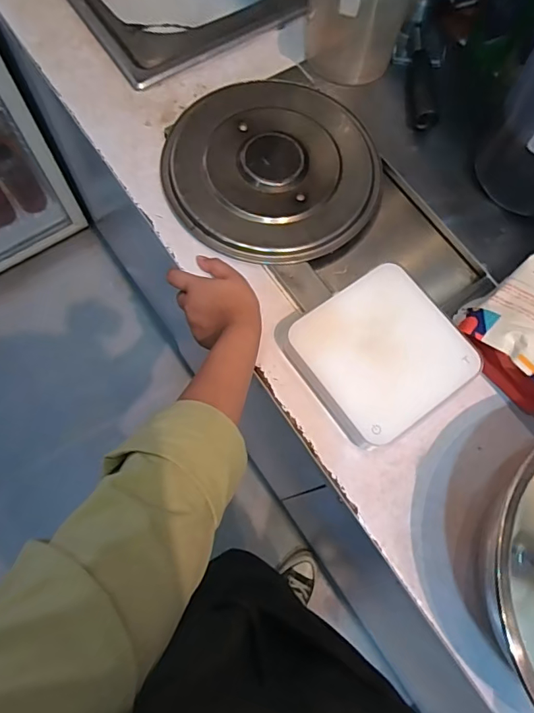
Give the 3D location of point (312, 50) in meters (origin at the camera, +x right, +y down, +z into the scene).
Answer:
(0.061, -0.408, 0.638)

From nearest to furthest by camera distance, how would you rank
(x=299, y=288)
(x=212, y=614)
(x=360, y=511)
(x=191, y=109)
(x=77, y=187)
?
(x=212, y=614) → (x=360, y=511) → (x=299, y=288) → (x=191, y=109) → (x=77, y=187)

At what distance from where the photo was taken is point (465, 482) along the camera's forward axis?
0.50 metres

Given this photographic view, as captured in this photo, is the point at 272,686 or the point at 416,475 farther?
the point at 416,475

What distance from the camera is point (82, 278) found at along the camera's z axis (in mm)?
1580

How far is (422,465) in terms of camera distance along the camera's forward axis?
19.75 inches

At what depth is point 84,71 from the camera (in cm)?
64.2

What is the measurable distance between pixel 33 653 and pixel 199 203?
47.0 centimetres

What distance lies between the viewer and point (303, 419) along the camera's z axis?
51.3 centimetres

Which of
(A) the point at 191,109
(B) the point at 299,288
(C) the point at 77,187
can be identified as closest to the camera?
(B) the point at 299,288

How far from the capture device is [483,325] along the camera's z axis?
49.6 centimetres

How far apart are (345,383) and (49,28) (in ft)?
2.08

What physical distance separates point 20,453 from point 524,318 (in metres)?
1.50

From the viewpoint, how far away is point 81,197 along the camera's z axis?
4.624 feet

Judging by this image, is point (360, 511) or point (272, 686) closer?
point (272, 686)

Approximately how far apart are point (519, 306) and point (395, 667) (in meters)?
1.08

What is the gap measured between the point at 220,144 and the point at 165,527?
0.48 m

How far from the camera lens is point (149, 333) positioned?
151.8 centimetres

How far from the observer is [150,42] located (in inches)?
26.75

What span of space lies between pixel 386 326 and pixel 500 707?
36.9cm

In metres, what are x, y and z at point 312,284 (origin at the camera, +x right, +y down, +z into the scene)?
(0.053, -0.085, 0.566)

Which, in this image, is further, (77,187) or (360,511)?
(77,187)

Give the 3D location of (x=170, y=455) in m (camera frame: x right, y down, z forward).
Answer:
(-0.067, 0.068, 0.329)
